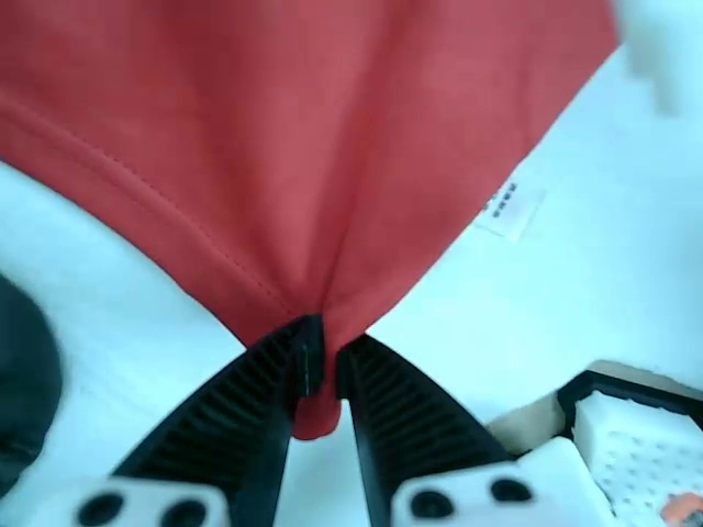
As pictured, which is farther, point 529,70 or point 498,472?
point 529,70

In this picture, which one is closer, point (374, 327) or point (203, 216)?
point (203, 216)

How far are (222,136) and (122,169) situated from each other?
0.03m

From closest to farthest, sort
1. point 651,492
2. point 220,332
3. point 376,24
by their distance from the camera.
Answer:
point 376,24, point 220,332, point 651,492

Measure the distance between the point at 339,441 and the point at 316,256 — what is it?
0.282 ft

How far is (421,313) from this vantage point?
0.17 meters

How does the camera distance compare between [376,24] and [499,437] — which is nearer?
[376,24]

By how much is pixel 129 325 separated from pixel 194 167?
0.06 meters

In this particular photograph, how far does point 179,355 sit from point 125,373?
0.068ft

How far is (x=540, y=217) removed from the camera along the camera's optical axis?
0.16 m

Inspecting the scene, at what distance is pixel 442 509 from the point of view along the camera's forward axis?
0.07 m

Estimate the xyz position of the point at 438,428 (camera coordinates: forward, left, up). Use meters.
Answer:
(0.090, -0.016, -0.030)

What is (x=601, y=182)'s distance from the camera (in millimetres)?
154

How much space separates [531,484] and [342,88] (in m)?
0.10

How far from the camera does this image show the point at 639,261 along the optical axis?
0.17 m

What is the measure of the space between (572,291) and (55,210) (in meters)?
0.17

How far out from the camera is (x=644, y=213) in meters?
0.16

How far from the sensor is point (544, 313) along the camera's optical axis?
0.17 meters

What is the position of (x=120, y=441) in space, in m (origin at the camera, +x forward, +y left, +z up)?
(0.190, 0.088, -0.068)

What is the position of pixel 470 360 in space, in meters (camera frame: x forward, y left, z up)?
(0.182, -0.044, -0.036)

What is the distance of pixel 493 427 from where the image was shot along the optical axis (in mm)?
198

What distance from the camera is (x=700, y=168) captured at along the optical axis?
0.505ft

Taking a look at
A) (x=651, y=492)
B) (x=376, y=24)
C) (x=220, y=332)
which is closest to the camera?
(x=376, y=24)
